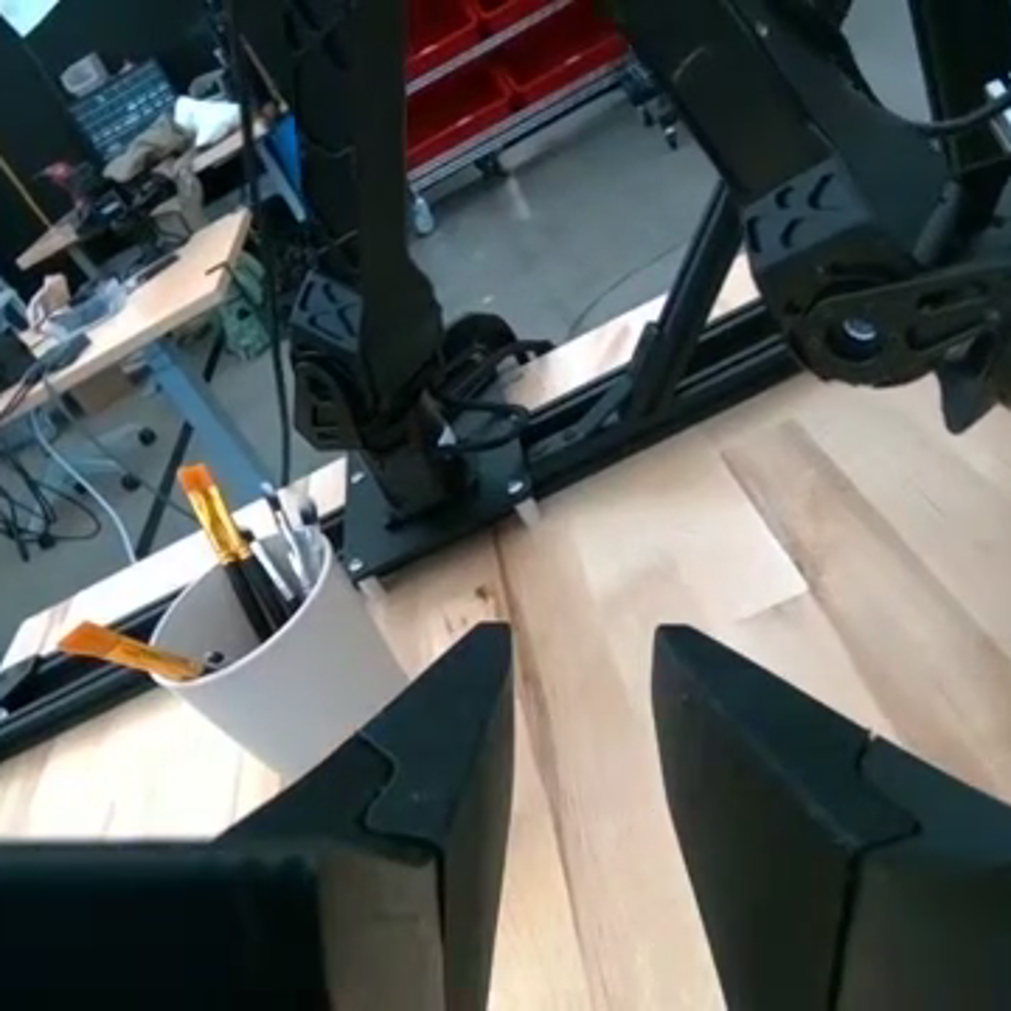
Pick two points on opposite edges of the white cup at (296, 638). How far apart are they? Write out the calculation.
Physical span: about 7.5 cm
Edges: (205, 715), (356, 589)
Span in the image = sqrt((356 - 205)^2 + (715 - 589)^2) = 197 px
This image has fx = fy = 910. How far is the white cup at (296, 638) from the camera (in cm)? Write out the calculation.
Depth = focal length * physical span / span in the image = 910 * 7.5 / 197 = 34.6 cm
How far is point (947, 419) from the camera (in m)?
0.319
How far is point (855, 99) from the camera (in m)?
0.274
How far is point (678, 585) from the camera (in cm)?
44.0
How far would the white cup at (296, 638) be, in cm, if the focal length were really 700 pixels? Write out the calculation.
Depth = focal length * physical span / span in the image = 700 * 7.5 / 197 = 26.6 cm
